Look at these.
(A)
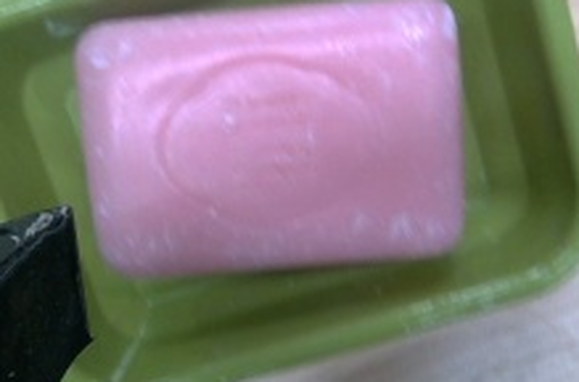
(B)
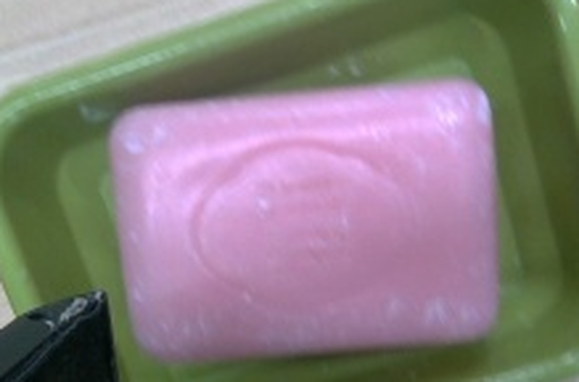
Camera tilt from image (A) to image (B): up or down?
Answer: Up
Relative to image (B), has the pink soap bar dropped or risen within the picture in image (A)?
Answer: Risen
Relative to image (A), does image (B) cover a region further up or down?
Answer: Up
